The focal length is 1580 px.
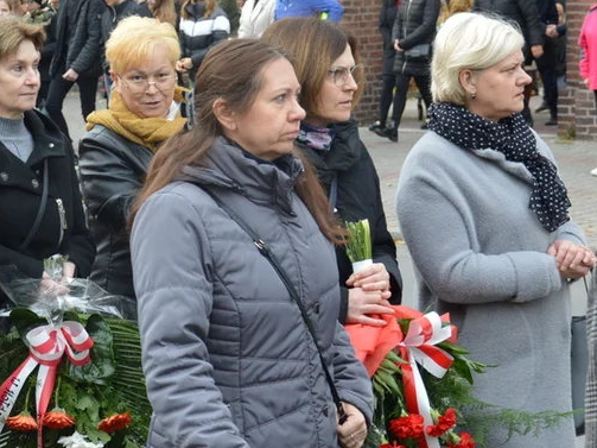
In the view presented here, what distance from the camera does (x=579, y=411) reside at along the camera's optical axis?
4.42 m

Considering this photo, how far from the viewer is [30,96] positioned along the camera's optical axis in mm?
5240

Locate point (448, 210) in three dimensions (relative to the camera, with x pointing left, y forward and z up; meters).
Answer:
(-0.42, 4.39, 0.04)

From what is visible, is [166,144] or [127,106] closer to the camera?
[166,144]

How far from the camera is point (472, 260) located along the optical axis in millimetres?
4333

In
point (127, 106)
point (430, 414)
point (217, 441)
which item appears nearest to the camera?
point (217, 441)

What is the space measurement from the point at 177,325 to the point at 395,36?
15.2m

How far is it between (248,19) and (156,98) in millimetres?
13491

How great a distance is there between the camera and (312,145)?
181 inches

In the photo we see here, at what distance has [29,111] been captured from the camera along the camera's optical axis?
5.36 metres

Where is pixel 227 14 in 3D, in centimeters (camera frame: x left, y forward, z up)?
(87, 1947, 256)

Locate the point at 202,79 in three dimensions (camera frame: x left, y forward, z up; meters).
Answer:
(0.23, 3.82, 0.35)

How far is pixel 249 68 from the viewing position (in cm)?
377

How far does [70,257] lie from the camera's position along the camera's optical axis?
5.32m

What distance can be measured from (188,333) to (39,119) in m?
2.16

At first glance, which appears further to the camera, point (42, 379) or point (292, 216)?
point (42, 379)

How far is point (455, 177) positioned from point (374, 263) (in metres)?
0.33

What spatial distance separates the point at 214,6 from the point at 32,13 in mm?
2741

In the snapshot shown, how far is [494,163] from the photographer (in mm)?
4474

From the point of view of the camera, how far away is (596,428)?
243 cm

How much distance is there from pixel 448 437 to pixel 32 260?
63.8 inches

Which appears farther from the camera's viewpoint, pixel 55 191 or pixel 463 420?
pixel 55 191

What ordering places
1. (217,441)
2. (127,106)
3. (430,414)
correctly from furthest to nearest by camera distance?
(127,106) → (430,414) → (217,441)
